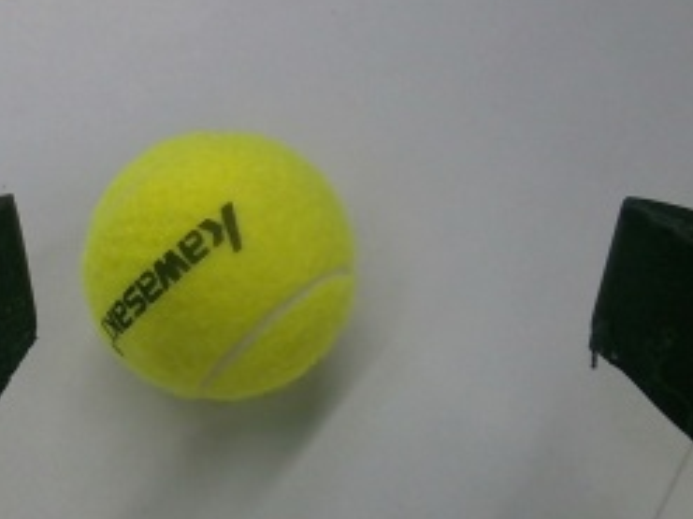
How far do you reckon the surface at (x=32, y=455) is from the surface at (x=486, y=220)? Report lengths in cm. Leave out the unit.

15.7

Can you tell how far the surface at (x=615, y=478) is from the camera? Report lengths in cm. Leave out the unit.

17.0

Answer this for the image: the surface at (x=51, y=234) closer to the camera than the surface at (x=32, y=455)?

No

